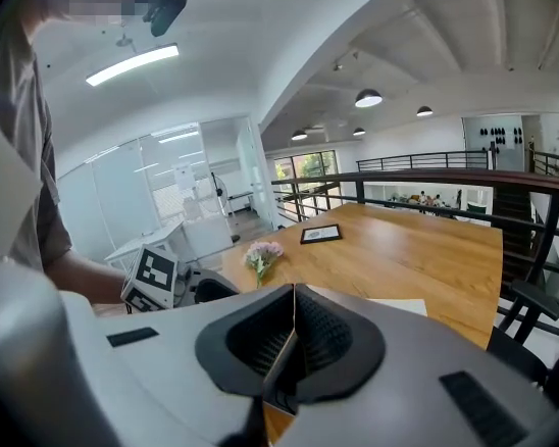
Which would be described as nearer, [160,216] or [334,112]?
[160,216]

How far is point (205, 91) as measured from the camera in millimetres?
2118

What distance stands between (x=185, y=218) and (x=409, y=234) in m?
2.995

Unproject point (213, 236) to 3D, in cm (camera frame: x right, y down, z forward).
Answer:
(-122.7, 24.5, 280.6)

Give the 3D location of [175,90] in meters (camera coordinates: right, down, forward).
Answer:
(-1.921, -2.292, 1.931)

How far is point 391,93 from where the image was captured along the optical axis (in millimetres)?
3539

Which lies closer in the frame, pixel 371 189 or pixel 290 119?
pixel 290 119

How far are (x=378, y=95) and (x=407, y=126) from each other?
174.43 inches

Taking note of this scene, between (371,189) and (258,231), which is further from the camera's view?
(371,189)

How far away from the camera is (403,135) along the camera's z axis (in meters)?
4.540

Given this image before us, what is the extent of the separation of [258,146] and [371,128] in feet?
19.428

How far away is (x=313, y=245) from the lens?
692 mm

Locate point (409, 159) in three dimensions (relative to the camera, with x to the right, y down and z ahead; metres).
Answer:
(5.427, -2.637, 4.826)

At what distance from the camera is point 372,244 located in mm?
564

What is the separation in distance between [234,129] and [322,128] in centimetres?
332.2

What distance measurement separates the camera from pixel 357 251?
55.9cm

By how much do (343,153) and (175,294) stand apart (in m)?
8.328

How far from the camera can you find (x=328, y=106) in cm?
449.1

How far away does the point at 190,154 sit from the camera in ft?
7.710

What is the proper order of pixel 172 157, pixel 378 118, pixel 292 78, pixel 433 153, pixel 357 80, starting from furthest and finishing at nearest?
1. pixel 378 118
2. pixel 433 153
3. pixel 357 80
4. pixel 172 157
5. pixel 292 78

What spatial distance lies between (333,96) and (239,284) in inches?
226.47

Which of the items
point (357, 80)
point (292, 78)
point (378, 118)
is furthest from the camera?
point (378, 118)

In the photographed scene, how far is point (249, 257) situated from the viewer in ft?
2.081
